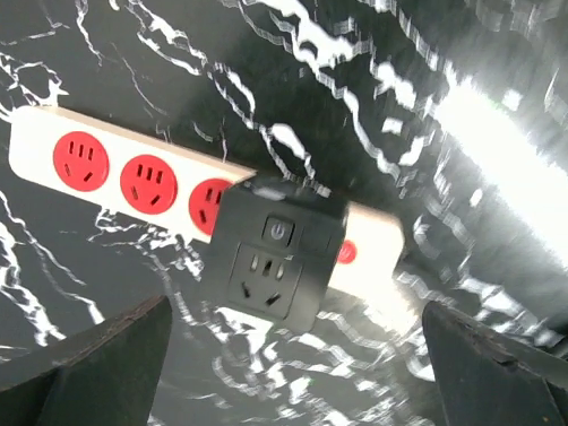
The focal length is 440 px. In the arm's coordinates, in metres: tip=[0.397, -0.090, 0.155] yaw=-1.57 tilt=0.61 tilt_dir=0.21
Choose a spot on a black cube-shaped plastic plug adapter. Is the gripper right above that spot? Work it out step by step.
Black cube-shaped plastic plug adapter: pixel (280, 232)
Where the gripper would land: (315, 263)
Error right in the picture ≈ -0.016 m
Error up in the picture ≈ 0.014 m
Picture right, in the arm's axes = (cos(yaw), sin(yaw)) = (cos(-1.57), sin(-1.57)) = (0.001, -1.000)
Picture up, in the arm's axes = (-sin(yaw), cos(yaw)) = (1.000, 0.001)
Move = error right · picture right + error up · picture up = -0.016 · (0.001, -1.000) + 0.014 · (1.000, 0.001) = (0.014, 0.016) m
Target = tip + move = (0.397, -0.090) + (0.014, 0.016) = (0.411, -0.074) m
Distance to move = √(0.014² + 0.016²) = 0.021 m
Lined up (within 0.02 m)? 0.021 ≥ 0.02, so no
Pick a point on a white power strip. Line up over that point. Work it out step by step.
White power strip: pixel (60, 146)
Where the gripper would land: (315, 263)
Error right in the picture ≈ -0.163 m
Error up in the picture ≈ 0.048 m
Picture right, in the arm's axes = (cos(yaw), sin(yaw)) = (cos(-1.57), sin(-1.57)) = (0.001, -1.000)
Picture up, in the arm's axes = (-sin(yaw), cos(yaw)) = (1.000, 0.001)
Move = error right · picture right + error up · picture up = -0.163 · (0.001, -1.000) + 0.048 · (1.000, 0.001) = (0.048, 0.163) m
Target = tip + move = (0.397, -0.090) + (0.048, 0.163) = (0.445, 0.073) m
Distance to move = √(0.048² + 0.163²) = 0.170 m
Already lined up (within 0.02 m)? 0.170 ≥ 0.02, so no
